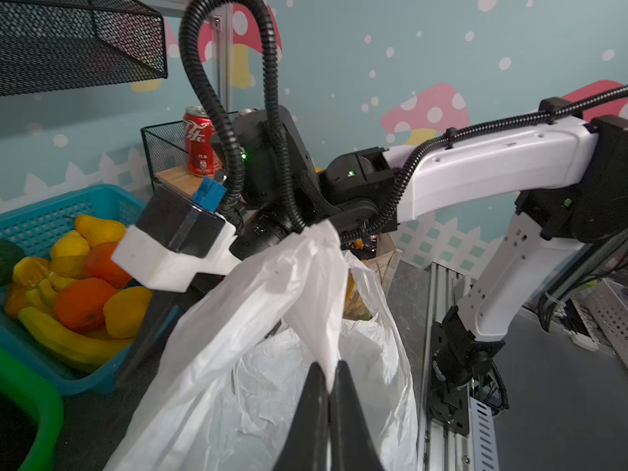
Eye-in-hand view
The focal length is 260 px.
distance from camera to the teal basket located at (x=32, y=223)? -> Roughly 48.6 centimetres.
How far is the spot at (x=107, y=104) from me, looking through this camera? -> Roughly 53.9 centimetres.
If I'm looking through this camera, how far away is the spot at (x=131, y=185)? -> Roughly 64.9 centimetres.
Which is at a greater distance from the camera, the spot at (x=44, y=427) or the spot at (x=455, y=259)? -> The spot at (x=455, y=259).
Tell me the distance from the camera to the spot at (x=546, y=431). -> Roughly 45.7 centimetres.
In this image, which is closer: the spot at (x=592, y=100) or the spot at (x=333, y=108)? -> The spot at (x=592, y=100).
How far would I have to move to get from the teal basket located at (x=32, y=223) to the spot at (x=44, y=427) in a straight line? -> Roughly 36.9 centimetres.
